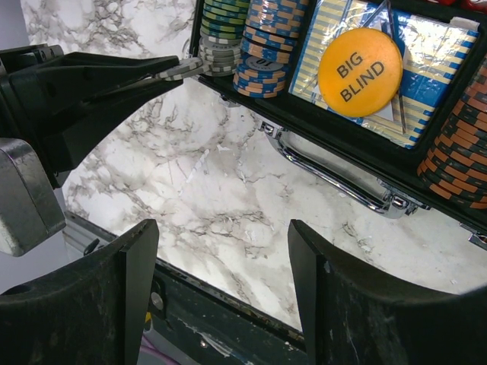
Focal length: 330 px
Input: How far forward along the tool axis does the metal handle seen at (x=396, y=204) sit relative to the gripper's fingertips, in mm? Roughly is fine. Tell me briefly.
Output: Around 38 mm to go.
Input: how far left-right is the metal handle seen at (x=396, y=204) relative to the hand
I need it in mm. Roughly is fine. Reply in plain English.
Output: For the metal handle seen at (x=396, y=204): 103 mm to the right.
